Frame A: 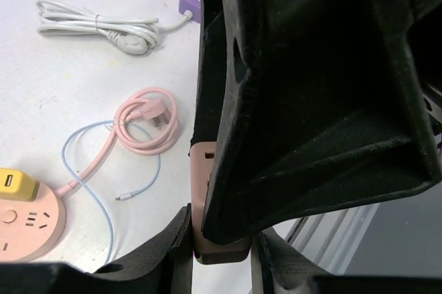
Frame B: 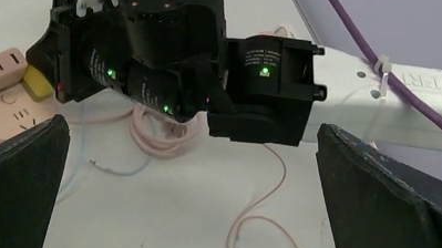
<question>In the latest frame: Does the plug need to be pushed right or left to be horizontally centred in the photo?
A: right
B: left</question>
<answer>A</answer>
